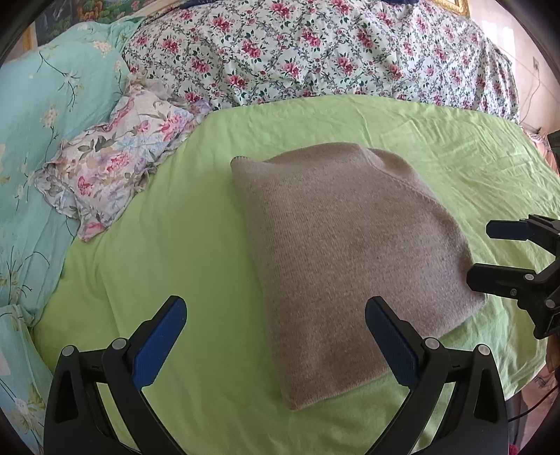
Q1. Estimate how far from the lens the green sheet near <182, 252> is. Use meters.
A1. 0.267 m

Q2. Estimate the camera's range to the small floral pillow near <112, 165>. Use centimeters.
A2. 32.6 cm

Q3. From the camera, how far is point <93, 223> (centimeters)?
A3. 31.6 cm

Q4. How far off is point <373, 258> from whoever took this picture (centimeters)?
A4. 16.8 cm

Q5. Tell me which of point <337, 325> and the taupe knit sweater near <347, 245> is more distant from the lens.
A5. the taupe knit sweater near <347, 245>

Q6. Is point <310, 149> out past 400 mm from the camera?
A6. nope

